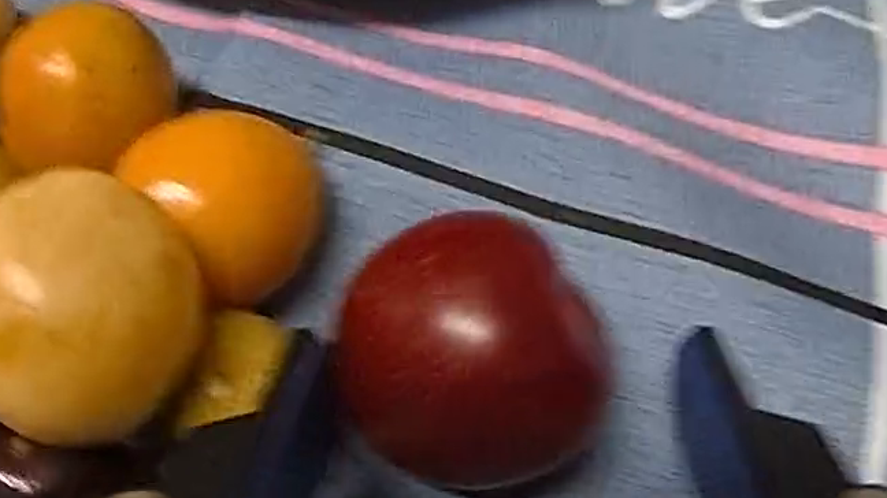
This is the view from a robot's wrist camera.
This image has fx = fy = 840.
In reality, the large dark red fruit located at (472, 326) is 1.5 inches wide.
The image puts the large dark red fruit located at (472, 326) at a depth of 4.2 inches.
